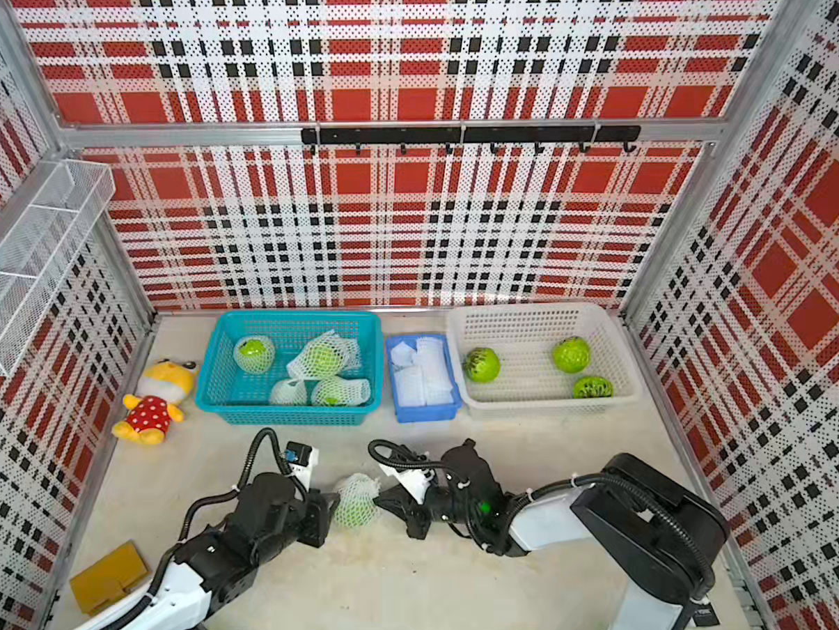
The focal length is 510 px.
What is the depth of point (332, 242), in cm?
113.5
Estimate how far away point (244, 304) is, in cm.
127.9
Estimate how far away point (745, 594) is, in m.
0.840
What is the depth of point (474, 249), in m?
1.164
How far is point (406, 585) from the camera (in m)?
0.838
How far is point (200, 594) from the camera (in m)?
0.554
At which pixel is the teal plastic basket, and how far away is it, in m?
(297, 367), 0.997 m
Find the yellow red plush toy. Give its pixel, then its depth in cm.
(168, 383), 103.4 cm
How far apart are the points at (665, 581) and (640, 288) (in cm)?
87.8
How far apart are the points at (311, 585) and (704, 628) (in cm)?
61.3
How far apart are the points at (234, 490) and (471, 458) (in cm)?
33.4
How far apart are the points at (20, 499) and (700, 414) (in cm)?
125.1
